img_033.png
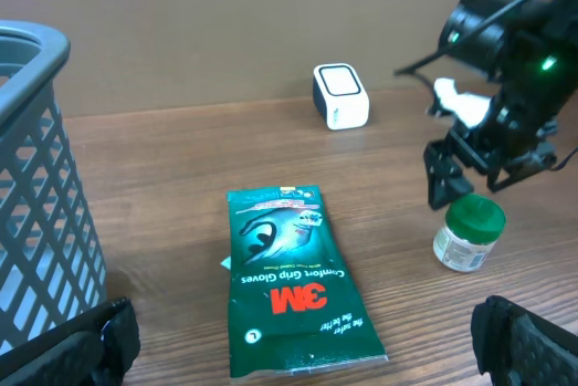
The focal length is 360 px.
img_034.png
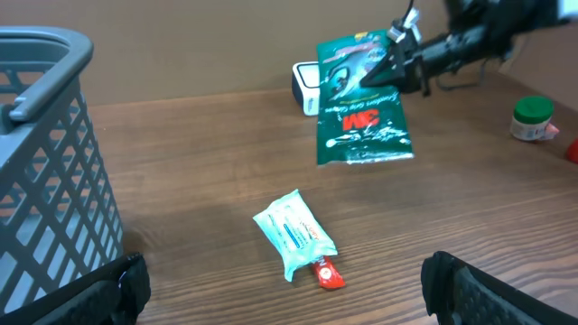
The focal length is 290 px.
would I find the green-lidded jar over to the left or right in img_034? right
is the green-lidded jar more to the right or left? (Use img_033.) right
